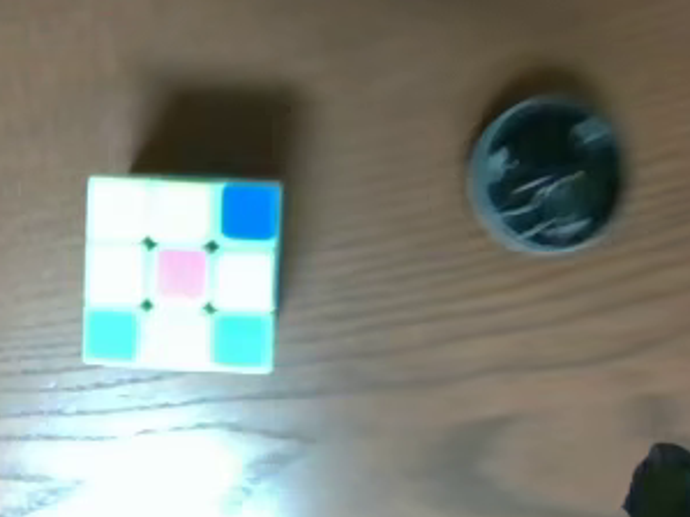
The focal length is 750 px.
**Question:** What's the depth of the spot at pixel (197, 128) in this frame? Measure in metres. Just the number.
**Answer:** 0.266

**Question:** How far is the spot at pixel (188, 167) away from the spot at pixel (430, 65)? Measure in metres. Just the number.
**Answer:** 0.095

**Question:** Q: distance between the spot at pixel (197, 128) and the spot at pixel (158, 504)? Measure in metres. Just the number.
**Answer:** 0.143

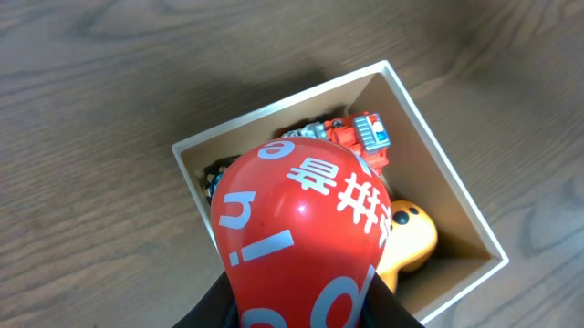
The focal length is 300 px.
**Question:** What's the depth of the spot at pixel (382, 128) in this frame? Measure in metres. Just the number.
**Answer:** 0.247

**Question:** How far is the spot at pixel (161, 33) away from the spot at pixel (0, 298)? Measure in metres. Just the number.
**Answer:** 0.293

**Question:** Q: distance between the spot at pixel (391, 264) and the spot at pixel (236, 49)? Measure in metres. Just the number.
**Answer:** 0.280

